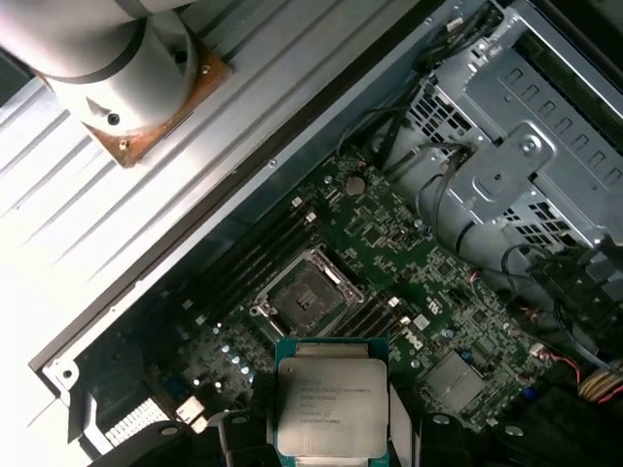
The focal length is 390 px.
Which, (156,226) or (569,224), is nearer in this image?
(569,224)

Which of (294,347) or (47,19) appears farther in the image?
(47,19)

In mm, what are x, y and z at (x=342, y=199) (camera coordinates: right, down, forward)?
(33, -38, 395)

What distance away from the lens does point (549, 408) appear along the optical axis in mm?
337

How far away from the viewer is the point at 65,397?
24.5cm

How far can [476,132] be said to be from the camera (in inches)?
12.61

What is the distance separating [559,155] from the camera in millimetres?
310

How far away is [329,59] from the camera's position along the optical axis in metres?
0.42

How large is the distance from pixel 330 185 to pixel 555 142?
199 millimetres

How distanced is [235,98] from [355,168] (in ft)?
0.51

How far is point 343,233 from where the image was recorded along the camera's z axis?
39.3cm

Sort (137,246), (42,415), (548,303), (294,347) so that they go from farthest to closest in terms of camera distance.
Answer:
(137,246) > (548,303) > (42,415) > (294,347)

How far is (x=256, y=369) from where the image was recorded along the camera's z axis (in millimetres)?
385

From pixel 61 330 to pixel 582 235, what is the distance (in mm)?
389

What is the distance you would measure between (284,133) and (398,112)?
19.9 cm

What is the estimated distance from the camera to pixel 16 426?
0.24 m

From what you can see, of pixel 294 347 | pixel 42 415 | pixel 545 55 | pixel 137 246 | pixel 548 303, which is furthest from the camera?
pixel 137 246

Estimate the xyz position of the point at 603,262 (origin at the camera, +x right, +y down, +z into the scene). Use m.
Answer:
(0.236, 0.020, 0.307)

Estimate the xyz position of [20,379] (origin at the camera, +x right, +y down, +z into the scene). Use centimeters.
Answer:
(-18.3, 9.0, 24.2)

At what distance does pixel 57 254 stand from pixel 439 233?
413 mm

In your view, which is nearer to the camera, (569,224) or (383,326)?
(569,224)

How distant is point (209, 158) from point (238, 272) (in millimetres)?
132

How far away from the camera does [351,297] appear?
38.5cm
